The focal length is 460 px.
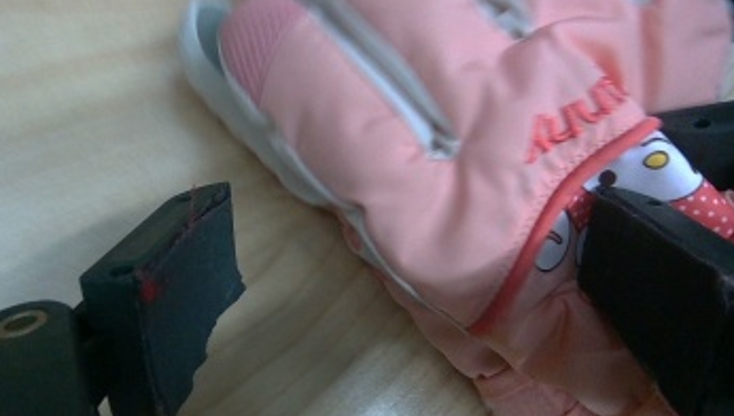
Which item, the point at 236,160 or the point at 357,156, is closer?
the point at 357,156

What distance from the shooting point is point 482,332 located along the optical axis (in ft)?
0.293

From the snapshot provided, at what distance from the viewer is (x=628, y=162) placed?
0.083m

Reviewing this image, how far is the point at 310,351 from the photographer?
118 millimetres

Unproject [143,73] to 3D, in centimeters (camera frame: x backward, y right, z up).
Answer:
(-12.6, -6.2, 3.7)

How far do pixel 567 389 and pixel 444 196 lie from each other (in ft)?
0.164

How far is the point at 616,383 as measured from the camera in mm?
89

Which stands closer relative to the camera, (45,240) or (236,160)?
(45,240)

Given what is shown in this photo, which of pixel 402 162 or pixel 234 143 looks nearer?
pixel 402 162

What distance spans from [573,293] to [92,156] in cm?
11.6

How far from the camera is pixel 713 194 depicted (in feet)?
0.277

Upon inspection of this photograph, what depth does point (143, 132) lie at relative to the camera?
0.396 ft

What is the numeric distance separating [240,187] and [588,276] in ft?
0.287

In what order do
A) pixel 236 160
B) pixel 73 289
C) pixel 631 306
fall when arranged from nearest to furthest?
pixel 631 306
pixel 73 289
pixel 236 160

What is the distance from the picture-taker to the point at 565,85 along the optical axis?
0.083 m

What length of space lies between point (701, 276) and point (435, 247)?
3.9 cm

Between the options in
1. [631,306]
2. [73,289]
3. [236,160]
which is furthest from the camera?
[236,160]

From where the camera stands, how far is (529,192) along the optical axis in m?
0.083

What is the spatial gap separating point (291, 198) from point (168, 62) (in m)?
0.052

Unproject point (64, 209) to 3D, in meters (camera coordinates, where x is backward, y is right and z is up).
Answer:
(-0.108, -0.072, 0.000)

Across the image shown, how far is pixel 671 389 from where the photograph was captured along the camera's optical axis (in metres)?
0.069

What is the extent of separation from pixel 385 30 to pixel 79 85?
0.281 feet

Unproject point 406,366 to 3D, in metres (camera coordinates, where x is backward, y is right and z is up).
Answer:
(-0.126, 0.011, -0.043)
